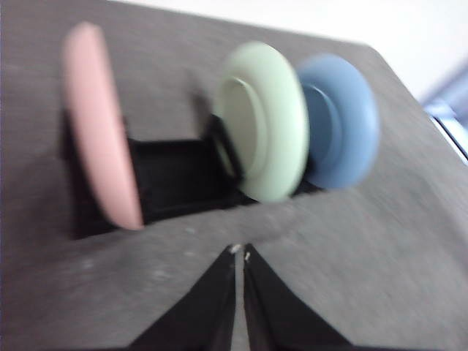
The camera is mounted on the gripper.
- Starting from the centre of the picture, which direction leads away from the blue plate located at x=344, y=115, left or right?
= left
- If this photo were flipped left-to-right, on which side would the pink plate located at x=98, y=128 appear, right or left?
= right
